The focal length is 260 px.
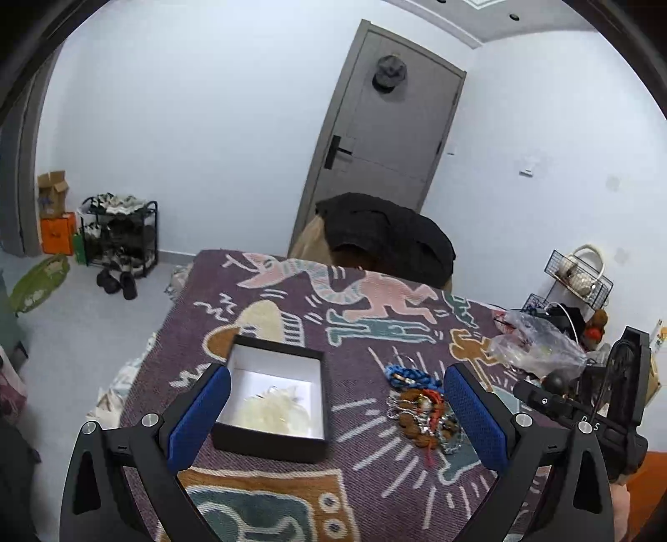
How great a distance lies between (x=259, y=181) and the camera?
60.11 inches

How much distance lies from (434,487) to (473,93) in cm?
209.6

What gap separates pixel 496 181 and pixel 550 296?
27.77 inches

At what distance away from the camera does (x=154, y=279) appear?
145.4cm

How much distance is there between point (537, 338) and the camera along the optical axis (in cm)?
48.9

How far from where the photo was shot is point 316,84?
4.053ft

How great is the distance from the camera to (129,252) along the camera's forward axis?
4.388 ft

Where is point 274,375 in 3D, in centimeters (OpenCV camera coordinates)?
(-7.5, 10.6, 30.0)

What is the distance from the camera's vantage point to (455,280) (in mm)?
1406

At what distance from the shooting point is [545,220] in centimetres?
82.8

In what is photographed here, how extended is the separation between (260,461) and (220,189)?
1.680 metres

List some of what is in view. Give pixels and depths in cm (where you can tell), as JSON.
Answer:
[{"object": "black garment", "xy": [387, 237], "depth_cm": 77.3}, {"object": "patterned cloth", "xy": [333, 471], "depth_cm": 21.5}, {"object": "wire rack", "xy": [577, 275]}, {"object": "black box", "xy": [273, 400], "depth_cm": 26.6}, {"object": "shoe rack", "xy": [121, 237], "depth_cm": 124.6}]

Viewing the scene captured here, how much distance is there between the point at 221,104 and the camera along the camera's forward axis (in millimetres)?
1179

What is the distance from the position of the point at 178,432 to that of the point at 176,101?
1.883 m

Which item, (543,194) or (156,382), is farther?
(543,194)

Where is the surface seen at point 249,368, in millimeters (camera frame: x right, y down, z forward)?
(-106, 97, 293)

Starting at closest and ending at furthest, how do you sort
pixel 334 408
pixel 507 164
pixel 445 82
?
pixel 334 408, pixel 507 164, pixel 445 82

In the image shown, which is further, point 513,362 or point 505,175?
point 505,175
